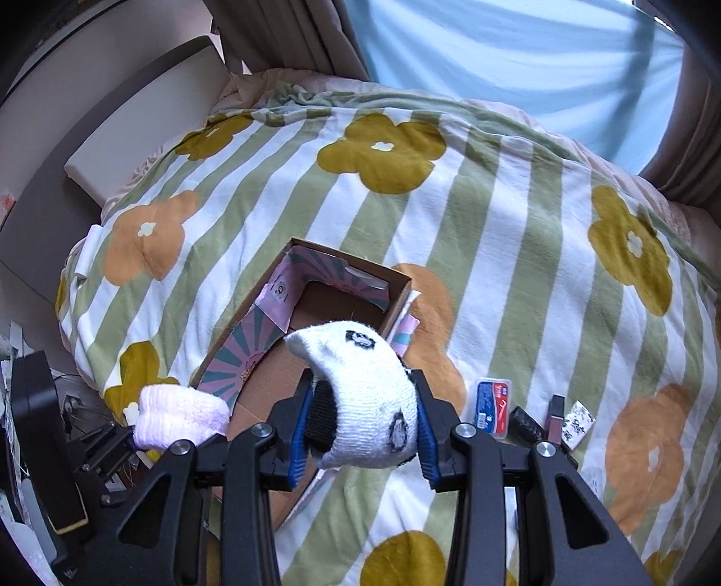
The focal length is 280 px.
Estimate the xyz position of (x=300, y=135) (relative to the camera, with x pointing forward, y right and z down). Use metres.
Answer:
(0.592, -0.153, -0.438)

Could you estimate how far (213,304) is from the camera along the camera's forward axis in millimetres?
421

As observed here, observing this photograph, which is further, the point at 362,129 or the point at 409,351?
the point at 362,129

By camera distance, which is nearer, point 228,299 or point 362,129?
point 228,299

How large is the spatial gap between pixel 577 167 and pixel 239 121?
912 millimetres

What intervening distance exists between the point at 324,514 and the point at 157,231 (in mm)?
598

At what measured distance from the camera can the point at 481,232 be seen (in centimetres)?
40.3

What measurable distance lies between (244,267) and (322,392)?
40.5 centimetres

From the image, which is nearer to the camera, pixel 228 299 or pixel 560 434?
pixel 560 434

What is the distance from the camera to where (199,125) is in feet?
2.178

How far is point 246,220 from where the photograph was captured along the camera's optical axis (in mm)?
481

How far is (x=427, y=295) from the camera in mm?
394

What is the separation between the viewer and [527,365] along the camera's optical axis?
33.6cm

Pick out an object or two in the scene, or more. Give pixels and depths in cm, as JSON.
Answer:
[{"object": "white sock", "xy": [365, 406], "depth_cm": 8.4}]

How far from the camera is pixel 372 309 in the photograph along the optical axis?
15.43 inches

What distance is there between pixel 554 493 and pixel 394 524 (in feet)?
1.011

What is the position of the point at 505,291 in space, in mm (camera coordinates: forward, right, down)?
(376, 219, -23)

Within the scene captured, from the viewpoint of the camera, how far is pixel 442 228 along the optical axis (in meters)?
0.423
